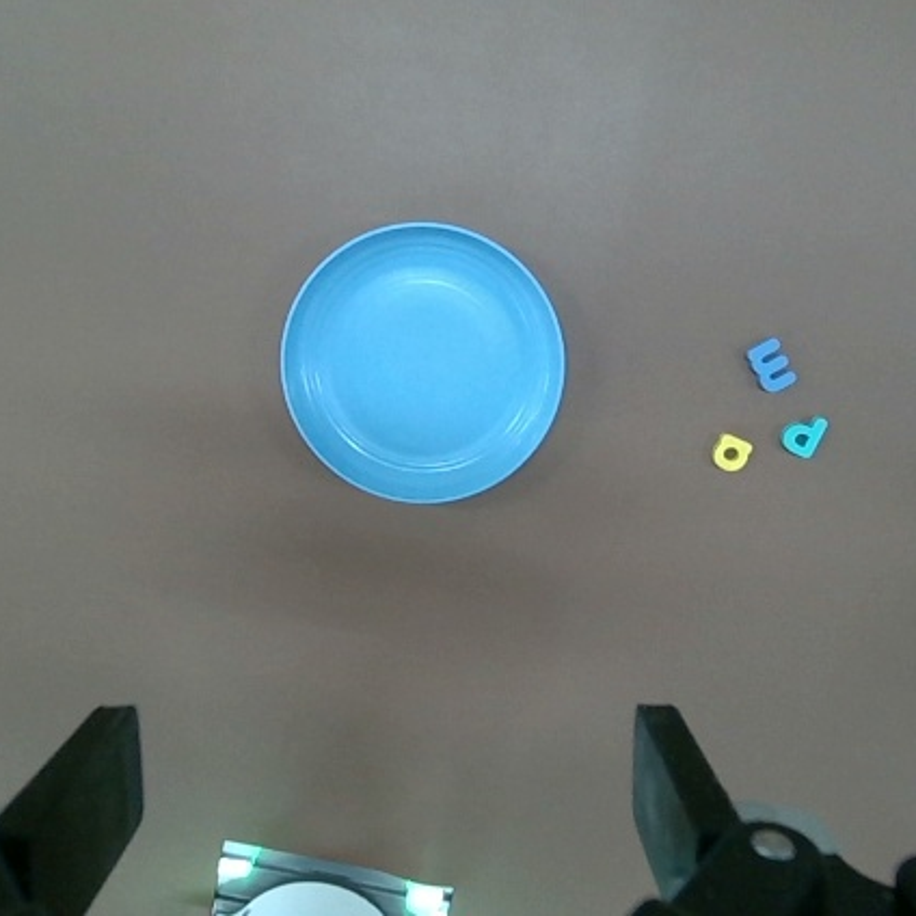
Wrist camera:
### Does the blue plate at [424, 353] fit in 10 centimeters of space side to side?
no

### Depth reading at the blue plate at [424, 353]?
59.9 centimeters

